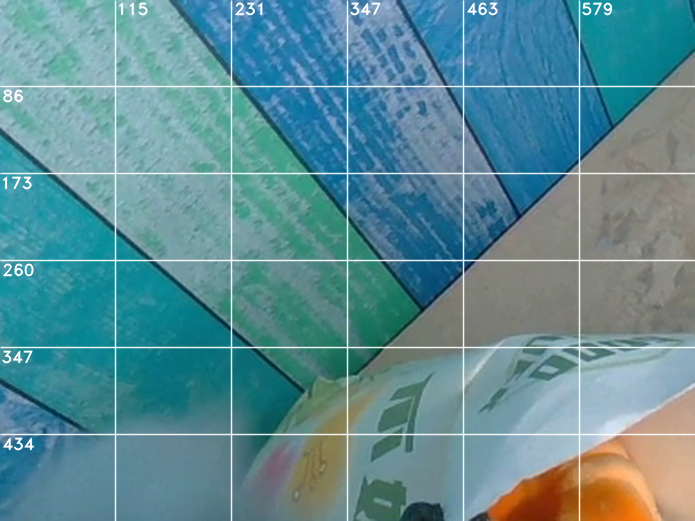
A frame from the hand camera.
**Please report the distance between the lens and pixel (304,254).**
About 16.7 inches from the camera.

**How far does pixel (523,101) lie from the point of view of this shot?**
I'd estimate 17.6 inches.

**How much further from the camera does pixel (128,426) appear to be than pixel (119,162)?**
Depth difference is 2.5 inches.

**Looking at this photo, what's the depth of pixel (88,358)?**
Depth: 15.4 inches.

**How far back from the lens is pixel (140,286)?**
That's 15.3 inches.

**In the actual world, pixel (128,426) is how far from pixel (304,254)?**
Roughly 5.6 inches in a straight line.

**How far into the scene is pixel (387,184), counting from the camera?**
16.8 inches from the camera.

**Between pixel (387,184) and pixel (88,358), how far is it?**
My estimate is 7.6 inches.

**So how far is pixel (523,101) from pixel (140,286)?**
About 10.1 inches, straight-line.

